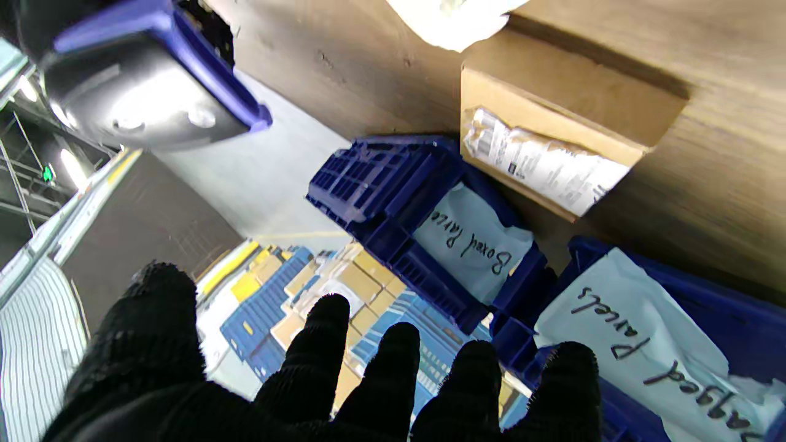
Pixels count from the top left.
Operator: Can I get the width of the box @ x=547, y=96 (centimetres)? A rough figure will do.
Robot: About 10 cm
